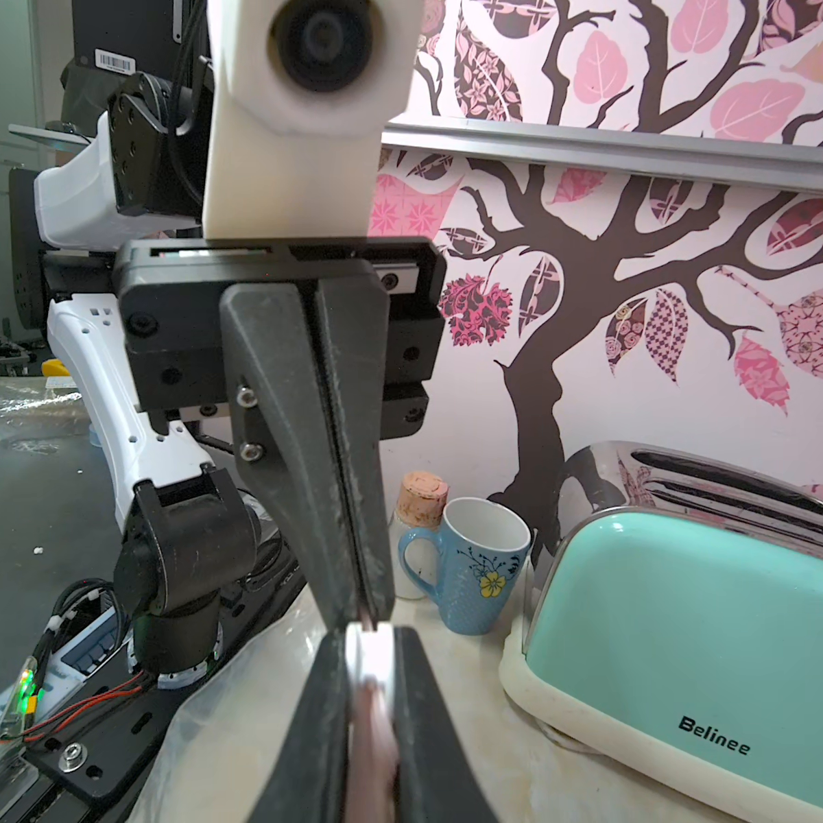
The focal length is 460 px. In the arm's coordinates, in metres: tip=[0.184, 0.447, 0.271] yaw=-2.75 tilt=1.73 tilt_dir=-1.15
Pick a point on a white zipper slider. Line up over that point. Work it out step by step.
White zipper slider: pixel (372, 651)
Spot straight below the gripper: (374, 659)
Offset right in the picture ≈ -0.003 m
Offset up in the picture ≈ -0.009 m
Picture right, in the arm's axes = (cos(yaw), sin(yaw)) = (cos(-2.75), sin(-2.75)) = (-0.924, -0.382)
Picture up, in the arm's axes = (-sin(yaw), cos(yaw)) = (0.382, -0.924)
Move = offset right × picture right + offset up × picture up = -0.003 × (-0.924, -0.382) + (-0.009) × (0.382, -0.924) = (-0.001, 0.009) m
Goal = tip + move = (0.184, 0.447) + (-0.001, 0.009) = (0.183, 0.456) m
Length of the move = √((-0.001)² + 0.009²) = 0.009 m
Lined up before the move (within 0.02 m)? 0.009 < 0.02, so yes
